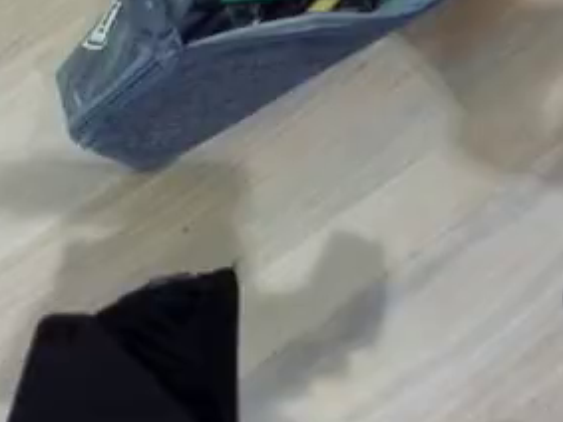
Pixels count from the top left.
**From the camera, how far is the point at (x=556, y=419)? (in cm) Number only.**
47.8

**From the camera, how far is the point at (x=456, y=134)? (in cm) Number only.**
46.6

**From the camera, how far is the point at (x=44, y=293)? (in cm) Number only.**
40.6

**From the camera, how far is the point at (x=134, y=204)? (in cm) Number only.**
41.9

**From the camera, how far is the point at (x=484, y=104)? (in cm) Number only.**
47.1

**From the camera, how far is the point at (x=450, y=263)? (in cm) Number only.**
46.4

